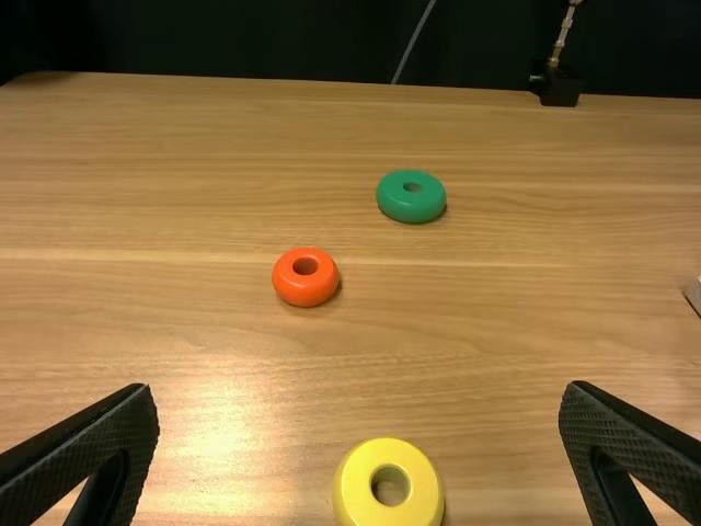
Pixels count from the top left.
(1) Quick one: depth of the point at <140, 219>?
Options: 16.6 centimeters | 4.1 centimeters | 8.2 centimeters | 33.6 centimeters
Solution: 33.6 centimeters
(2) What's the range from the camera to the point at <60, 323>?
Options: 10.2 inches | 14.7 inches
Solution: 10.2 inches
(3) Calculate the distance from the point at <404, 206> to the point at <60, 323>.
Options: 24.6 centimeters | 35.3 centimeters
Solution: 24.6 centimeters
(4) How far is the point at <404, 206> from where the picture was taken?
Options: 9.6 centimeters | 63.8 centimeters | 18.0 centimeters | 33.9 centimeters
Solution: 33.9 centimeters
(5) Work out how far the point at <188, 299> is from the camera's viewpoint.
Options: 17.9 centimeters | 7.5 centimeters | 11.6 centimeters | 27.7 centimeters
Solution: 27.7 centimeters
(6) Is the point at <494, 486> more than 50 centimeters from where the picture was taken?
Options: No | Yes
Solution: No
